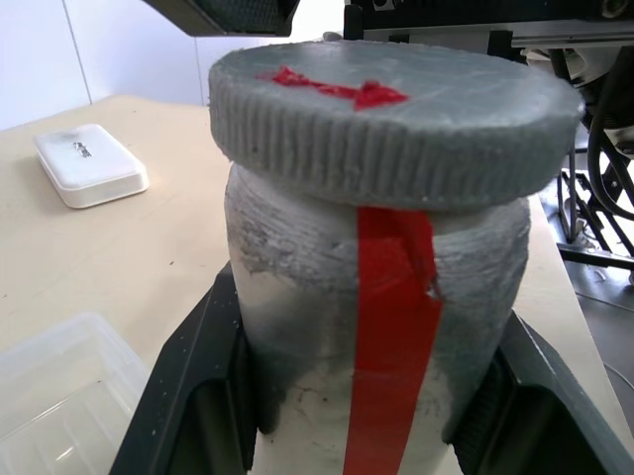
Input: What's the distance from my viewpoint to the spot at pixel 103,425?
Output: approximately 21 cm
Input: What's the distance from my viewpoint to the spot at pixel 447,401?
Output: approximately 6 cm
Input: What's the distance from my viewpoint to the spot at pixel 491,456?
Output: approximately 6 cm
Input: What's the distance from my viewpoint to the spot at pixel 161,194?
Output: approximately 44 cm
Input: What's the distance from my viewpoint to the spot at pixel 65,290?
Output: approximately 30 cm
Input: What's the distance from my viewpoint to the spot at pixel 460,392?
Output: approximately 6 cm
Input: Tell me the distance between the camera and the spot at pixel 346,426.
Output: approximately 6 cm
